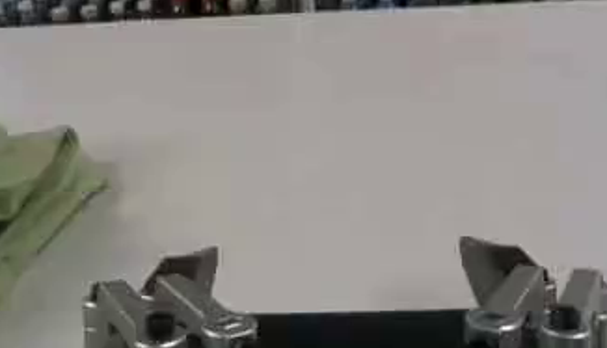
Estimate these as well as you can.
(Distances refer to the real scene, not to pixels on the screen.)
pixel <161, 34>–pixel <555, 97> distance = 38.9 cm.
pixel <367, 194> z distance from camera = 37.0 cm.
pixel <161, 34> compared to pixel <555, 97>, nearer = Pixel <555, 97>.
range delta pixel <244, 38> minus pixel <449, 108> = 15.2 cm.
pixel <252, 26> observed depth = 62.2 cm.
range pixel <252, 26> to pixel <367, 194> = 31.3 cm.
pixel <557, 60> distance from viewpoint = 48.7 cm.
